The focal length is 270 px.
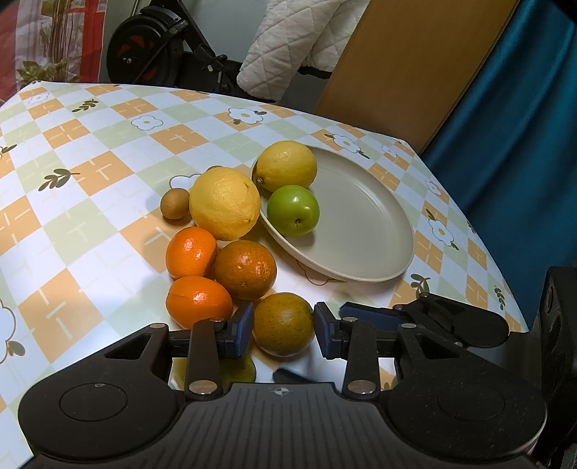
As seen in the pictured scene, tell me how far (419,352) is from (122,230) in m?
0.22

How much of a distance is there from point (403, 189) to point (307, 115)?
0.740ft

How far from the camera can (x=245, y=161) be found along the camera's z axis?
1.015ft

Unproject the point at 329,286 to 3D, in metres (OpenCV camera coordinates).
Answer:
(0.043, 0.038, 0.238)

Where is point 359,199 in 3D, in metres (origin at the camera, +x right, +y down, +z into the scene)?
(0.099, -0.057, 0.329)

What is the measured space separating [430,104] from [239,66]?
698mm

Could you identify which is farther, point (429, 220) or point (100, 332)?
point (429, 220)

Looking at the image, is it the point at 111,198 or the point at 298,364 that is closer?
the point at 298,364

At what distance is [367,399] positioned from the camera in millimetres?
57

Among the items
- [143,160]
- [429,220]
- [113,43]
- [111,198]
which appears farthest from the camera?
[113,43]

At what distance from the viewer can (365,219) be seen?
0.31 m

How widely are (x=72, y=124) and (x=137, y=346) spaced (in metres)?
0.34

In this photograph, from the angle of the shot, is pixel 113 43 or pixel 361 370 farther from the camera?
pixel 113 43

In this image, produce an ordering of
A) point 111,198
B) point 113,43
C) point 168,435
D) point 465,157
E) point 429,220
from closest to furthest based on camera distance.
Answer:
1. point 168,435
2. point 111,198
3. point 429,220
4. point 465,157
5. point 113,43

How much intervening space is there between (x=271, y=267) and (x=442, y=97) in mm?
655

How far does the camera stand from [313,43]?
0.63 metres

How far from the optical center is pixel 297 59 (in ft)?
2.18

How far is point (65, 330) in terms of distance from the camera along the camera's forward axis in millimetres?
133

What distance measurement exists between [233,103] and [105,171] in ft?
0.86

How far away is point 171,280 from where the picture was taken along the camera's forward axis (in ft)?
0.62

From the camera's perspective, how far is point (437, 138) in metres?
0.59

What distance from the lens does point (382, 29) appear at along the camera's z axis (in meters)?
0.45

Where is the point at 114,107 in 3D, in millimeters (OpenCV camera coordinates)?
(-242, -198, 298)
